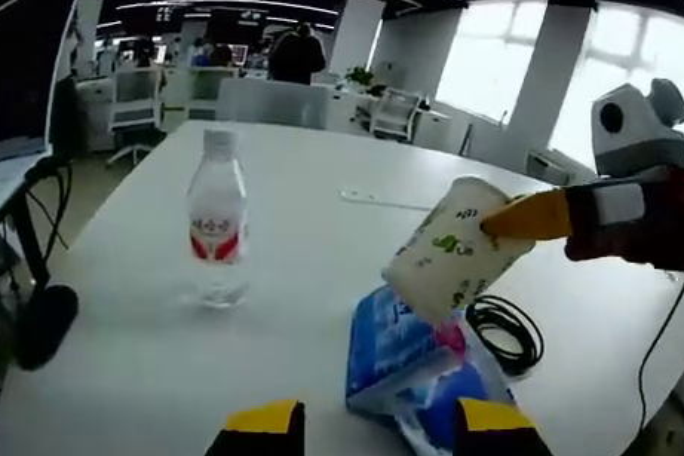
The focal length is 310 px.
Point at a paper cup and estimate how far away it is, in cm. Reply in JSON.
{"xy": [450, 260], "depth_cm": 16.6}
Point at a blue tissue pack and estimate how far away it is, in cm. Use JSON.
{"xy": [410, 369], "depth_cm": 21.5}
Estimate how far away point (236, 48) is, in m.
2.381
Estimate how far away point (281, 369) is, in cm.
25.0
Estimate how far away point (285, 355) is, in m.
0.263
